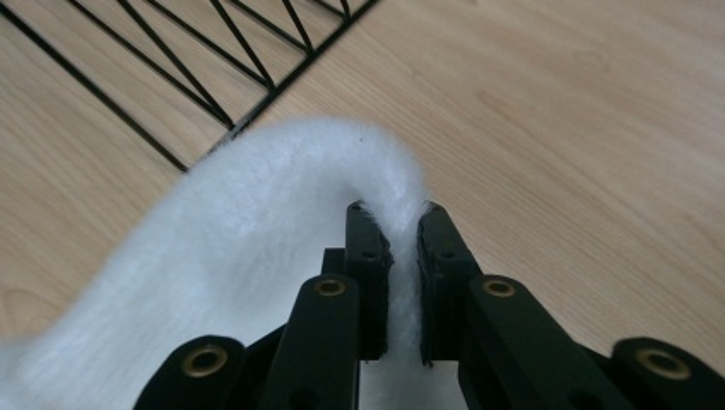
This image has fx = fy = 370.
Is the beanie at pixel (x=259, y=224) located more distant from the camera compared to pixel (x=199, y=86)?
No.
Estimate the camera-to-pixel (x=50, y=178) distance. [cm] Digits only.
19.2
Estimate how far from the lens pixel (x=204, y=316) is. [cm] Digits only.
16.0
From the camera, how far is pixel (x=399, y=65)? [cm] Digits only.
20.8
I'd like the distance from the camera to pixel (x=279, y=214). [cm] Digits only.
16.4
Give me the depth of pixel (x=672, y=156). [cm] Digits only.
18.6
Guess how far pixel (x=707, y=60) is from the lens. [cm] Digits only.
20.3
